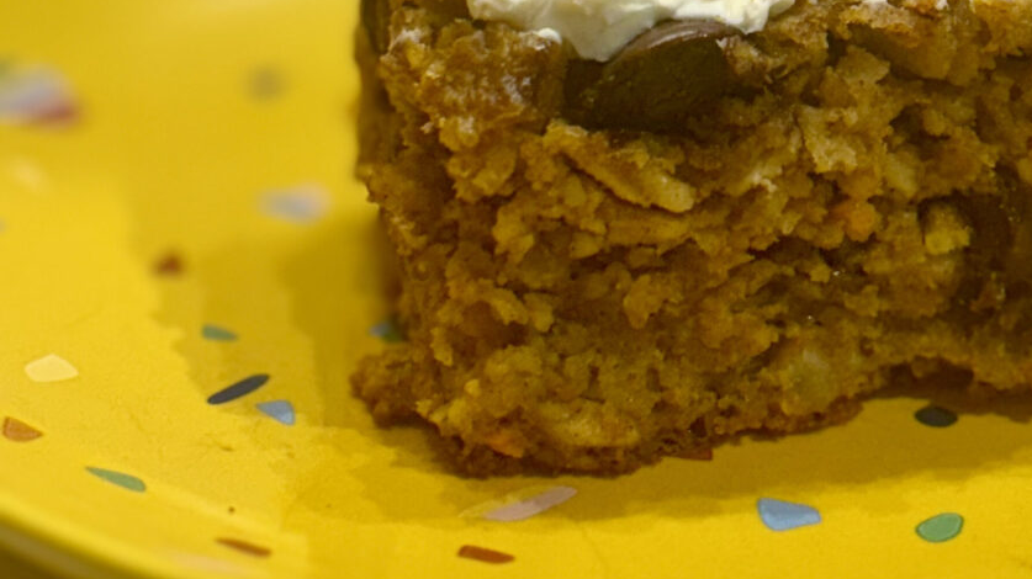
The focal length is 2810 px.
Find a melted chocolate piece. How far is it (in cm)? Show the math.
Location: (652, 79)
Opposite edges: (565, 110), (734, 33)
Size in pixels = √((734 − 565)² + (110 − 33)²) = 186 px
Real size ≈ 1.3 cm
Distance = focal length × real size / size in pixels = 2810 × 1.3 / 186 = 19.6 cm
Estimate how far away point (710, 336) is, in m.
0.207
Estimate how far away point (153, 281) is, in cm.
22.1
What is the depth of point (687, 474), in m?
0.205
